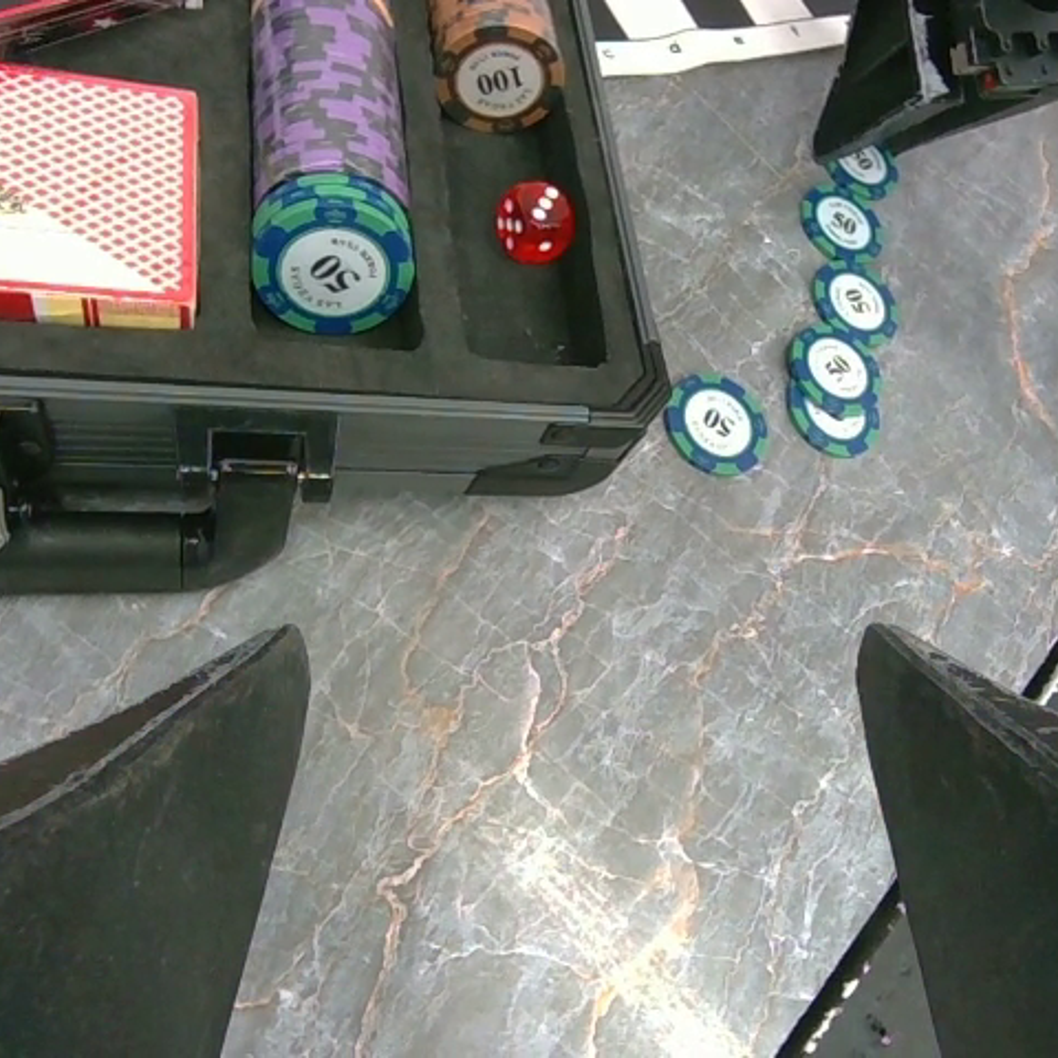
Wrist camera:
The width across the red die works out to 2.4 centimetres.
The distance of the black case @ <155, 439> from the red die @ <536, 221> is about 12.3 centimetres.
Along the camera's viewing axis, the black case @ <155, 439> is 21.9 centimetres out.
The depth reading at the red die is 27.7 centimetres.
